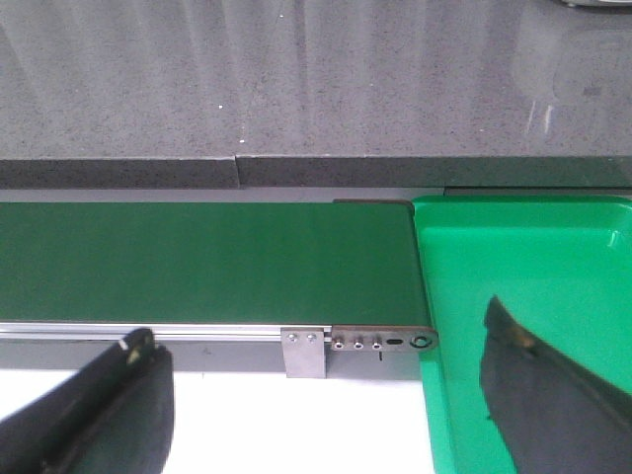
Operator: Depth check: which is nearer the camera, the spot at pixel column 449, row 150 or the spot at pixel column 601, row 353?
Robot: spot at pixel column 601, row 353
Operator: Who is nearer to the camera, the spot at pixel column 512, row 152 or the spot at pixel column 418, row 378?
Robot: spot at pixel column 418, row 378
Operator: How much distance separates the camera from the spot at pixel column 329, row 169? Use cm. Number only.
Robot: 51.2
Operator: In this picture, how far from the camera is the spot at pixel column 337, row 366? Use cm. Number only.
Robot: 42.6
Operator: What is the depth value of the spot at pixel column 485, row 287? Use cm. Number only.
Robot: 48.6
